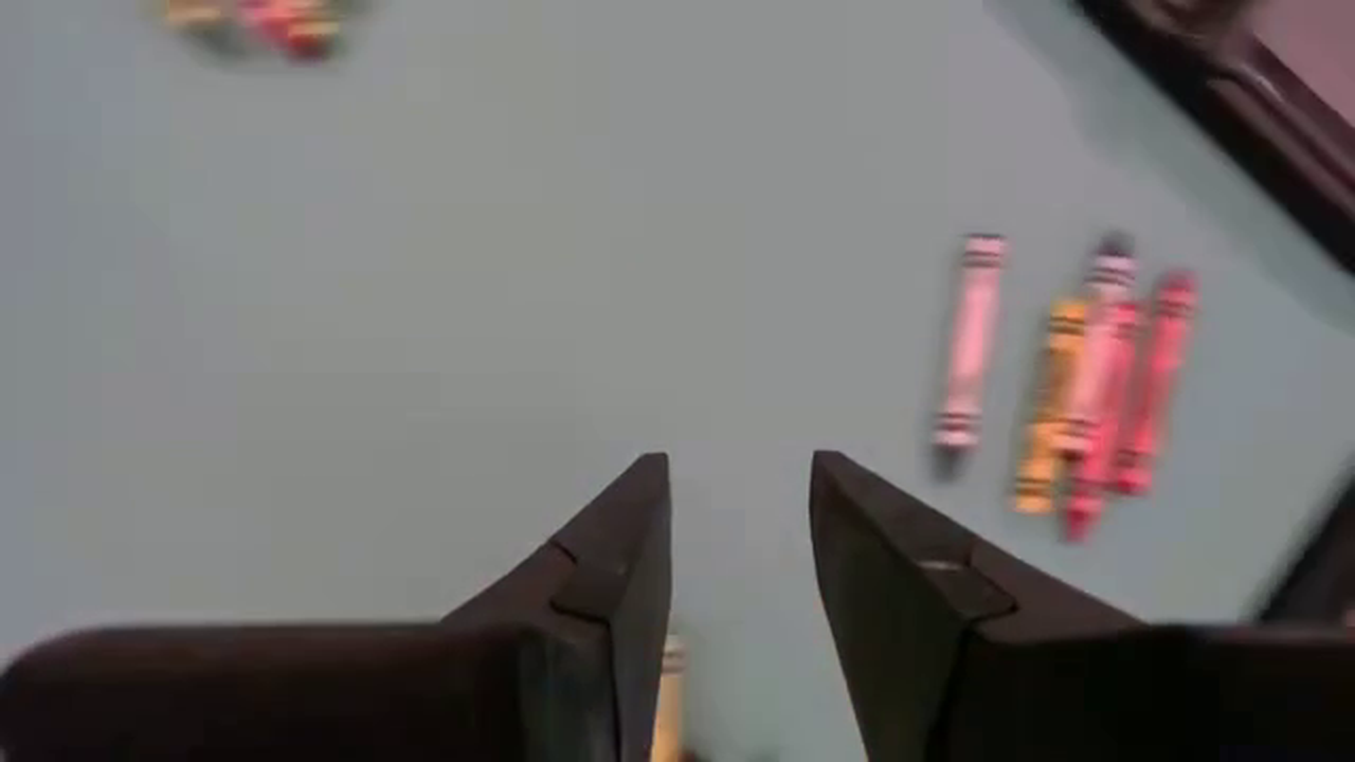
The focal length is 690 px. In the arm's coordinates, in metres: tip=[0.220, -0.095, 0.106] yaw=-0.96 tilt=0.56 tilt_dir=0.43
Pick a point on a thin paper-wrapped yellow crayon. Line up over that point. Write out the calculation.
Thin paper-wrapped yellow crayon: pixel (1042, 466)
Where the gripper would land: (672, 508)
Gap right in the picture ~ 0.127 m
Gap up in the picture ~ 0.014 m
Picture right, in the arm's axes = (cos(yaw), sin(yaw)) = (cos(-0.96), sin(-0.96)) = (0.574, -0.819)
Picture up, in the arm's axes = (-sin(yaw), cos(yaw)) = (0.819, 0.574)
Move = gap right * picture right + gap up * picture up = 0.127 * (0.574, -0.819) + 0.014 * (0.819, 0.574) = (0.084, -0.096) m
New position = tip + move = (0.220, -0.095) + (0.084, -0.096) = (0.304, -0.191) m
Distance to move = sqrt(0.084**2 + (-0.096)**2) = 0.128 m
Lined up to begin with (within 0.02 m)? 0.128 >= 0.02, so no
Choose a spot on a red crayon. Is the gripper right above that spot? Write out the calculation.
Red crayon: pixel (1178, 295)
Where the gripper would land: (672, 508)
Gap right in the picture ~ 0.187 m
Gap up in the picture ~ 0.077 m
Picture right, in the arm's axes = (cos(yaw), sin(yaw)) = (cos(-0.96), sin(-0.96)) = (0.574, -0.819)
Picture up, in the arm's axes = (-sin(yaw), cos(yaw)) = (0.819, 0.574)
Move = gap right * picture right + gap up * picture up = 0.187 * (0.574, -0.819) + 0.077 * (0.819, 0.574) = (0.170, -0.109) m
New position = tip + move = (0.220, -0.095) + (0.170, -0.109) = (0.390, -0.204) m
Distance to move = sqrt(0.170**2 + (-0.109)**2) = 0.202 m
Lined up (within 0.02 m)? 0.202 >= 0.02, so no
